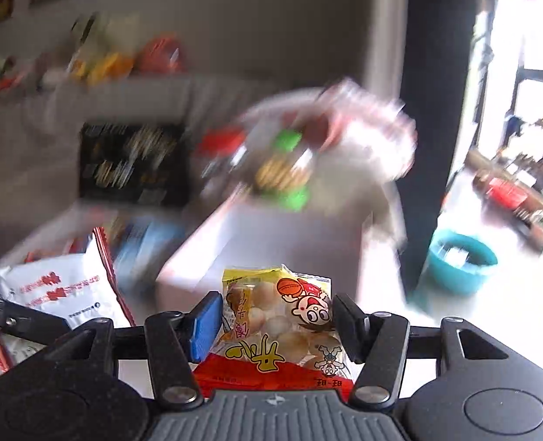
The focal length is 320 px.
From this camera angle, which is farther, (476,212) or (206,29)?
(476,212)

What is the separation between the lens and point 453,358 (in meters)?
0.066

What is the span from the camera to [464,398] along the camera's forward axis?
0.051 metres

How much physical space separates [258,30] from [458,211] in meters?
1.791

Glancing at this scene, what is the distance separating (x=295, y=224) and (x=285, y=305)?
0.333 metres

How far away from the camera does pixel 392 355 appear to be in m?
0.068

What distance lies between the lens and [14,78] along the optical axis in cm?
117.1

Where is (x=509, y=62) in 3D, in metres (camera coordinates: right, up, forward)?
(2.273, 1.513, 2.219)

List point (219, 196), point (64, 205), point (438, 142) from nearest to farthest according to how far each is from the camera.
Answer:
1. point (219, 196)
2. point (64, 205)
3. point (438, 142)

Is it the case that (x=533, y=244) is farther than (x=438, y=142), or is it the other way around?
(x=533, y=244)

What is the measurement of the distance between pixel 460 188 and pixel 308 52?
6.674ft

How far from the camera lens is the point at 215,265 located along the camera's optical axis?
42.2 centimetres

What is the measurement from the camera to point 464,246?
1387 mm

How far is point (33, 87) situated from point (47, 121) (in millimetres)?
196

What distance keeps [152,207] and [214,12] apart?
101.5 centimetres

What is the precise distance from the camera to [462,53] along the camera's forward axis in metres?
0.795

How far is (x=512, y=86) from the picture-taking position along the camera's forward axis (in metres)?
2.245

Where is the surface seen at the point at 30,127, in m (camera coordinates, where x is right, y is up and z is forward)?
(-1.152, 0.439, 1.193)

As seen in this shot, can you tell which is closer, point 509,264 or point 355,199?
point 355,199

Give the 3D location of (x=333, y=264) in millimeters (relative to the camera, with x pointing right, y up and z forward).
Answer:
(85, -60, 440)

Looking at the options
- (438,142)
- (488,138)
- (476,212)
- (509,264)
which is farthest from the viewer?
(488,138)

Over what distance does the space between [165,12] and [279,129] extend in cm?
104.1

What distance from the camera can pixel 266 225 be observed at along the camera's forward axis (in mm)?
462
